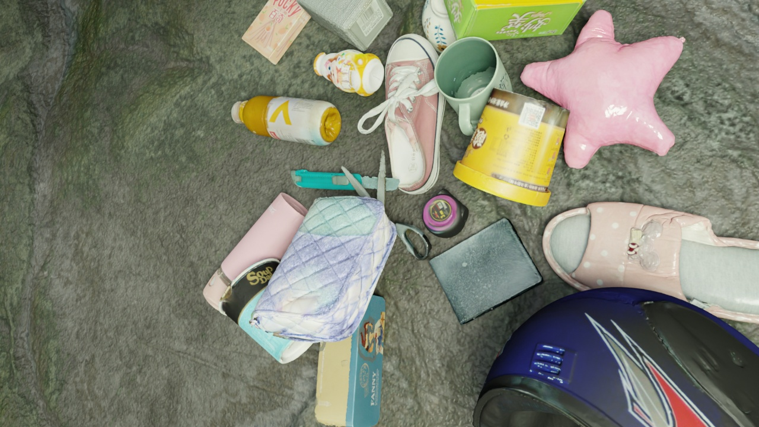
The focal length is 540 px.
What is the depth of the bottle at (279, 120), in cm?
86.1
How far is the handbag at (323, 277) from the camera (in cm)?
68.1
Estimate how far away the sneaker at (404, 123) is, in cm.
75.8
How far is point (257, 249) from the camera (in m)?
0.800
